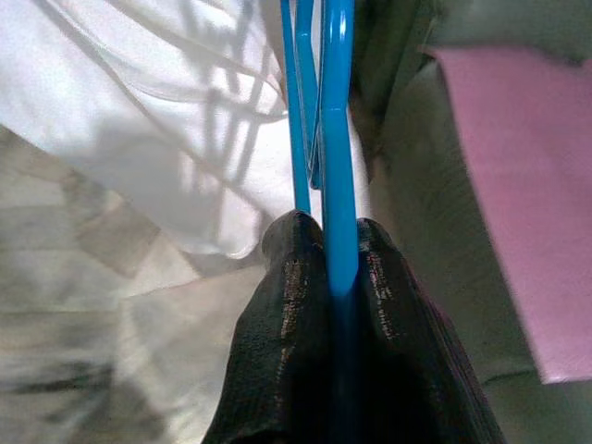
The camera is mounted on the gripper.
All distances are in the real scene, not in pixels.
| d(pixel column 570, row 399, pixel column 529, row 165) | 30 centimeters. |
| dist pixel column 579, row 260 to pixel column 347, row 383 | 53 centimeters. |
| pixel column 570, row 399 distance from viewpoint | 41 centimeters. |
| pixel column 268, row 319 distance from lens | 6 centimeters. |
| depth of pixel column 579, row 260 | 47 centimeters. |
